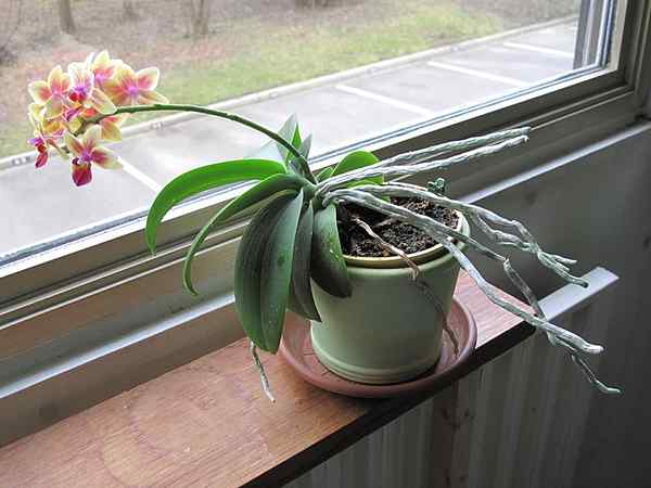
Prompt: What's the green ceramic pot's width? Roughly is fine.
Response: 119 mm.

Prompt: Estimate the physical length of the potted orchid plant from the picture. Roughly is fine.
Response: 554 mm.

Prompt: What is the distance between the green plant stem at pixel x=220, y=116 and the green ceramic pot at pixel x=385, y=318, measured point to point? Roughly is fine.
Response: 220 mm.

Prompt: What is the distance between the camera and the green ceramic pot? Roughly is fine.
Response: 952 mm.

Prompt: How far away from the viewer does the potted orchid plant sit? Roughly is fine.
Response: 938 mm.

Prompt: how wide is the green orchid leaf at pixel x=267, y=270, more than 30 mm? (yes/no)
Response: Yes.

